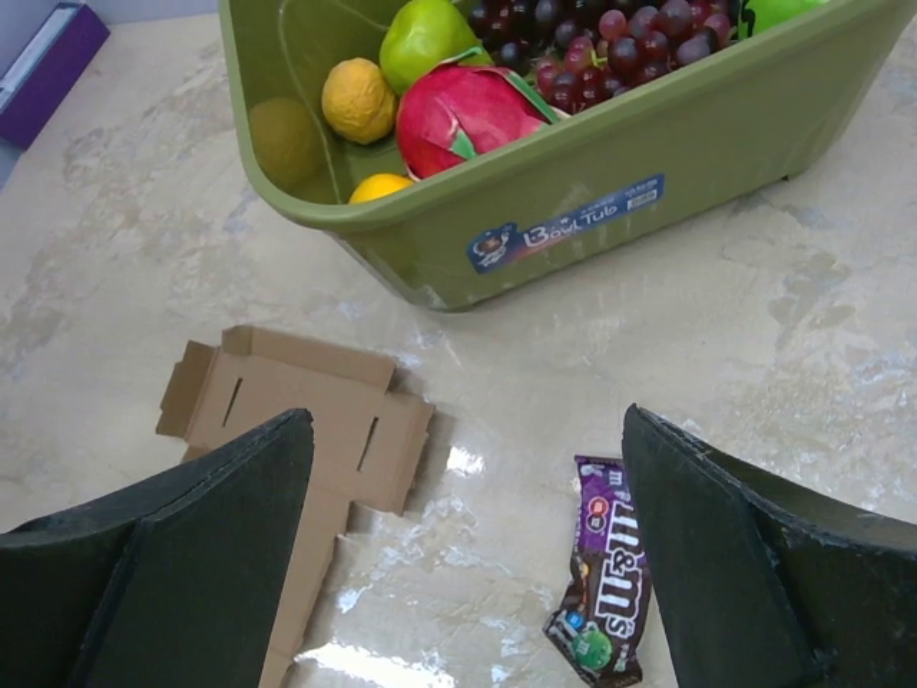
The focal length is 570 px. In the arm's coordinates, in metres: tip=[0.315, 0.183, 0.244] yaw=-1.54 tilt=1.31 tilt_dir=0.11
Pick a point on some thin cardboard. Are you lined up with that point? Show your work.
Thin cardboard: at (231, 387)
Going straight down, the gripper lands at: (571, 527)
Gap right in the picture ≈ -0.257 m
Gap up in the picture ≈ 0.111 m
Picture right, in the arm's axes = (cos(yaw), sin(yaw)) = (cos(-1.54), sin(-1.54)) = (0.031, -1.000)
Picture up, in the arm's axes = (-sin(yaw), cos(yaw)) = (1.000, 0.031)
Move = gap right × picture right + gap up × picture up = -0.257 × (0.031, -1.000) + 0.111 × (1.000, 0.031) = (0.103, 0.260) m
Target = tip + move = (0.315, 0.183) + (0.103, 0.260) = (0.418, 0.443) m
Length of the move = √(0.103² + 0.260²) = 0.280 m
Lined up (within 0.02 m)? 0.280 ≥ 0.02, so no
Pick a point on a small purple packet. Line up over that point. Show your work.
Small purple packet: at (596, 627)
Going straight down, the gripper lands at: (571, 527)
Gap right in the picture ≈ 0.012 m
Gap up in the picture ≈ -0.055 m
Picture right, in the arm's axes = (cos(yaw), sin(yaw)) = (cos(-1.54), sin(-1.54)) = (0.031, -1.000)
Picture up, in the arm's axes = (-sin(yaw), cos(yaw)) = (1.000, 0.031)
Move = gap right × picture right + gap up × picture up = 0.012 × (0.031, -1.000) + (-0.055) × (1.000, 0.031) = (-0.055, -0.014) m
Target = tip + move = (0.315, 0.183) + (-0.055, -0.014) = (0.260, 0.169) m
Length of the move = √((-0.055)² + (-0.014)²) = 0.057 m
Already lined up (within 0.02 m)? 0.057 ≥ 0.02, so no
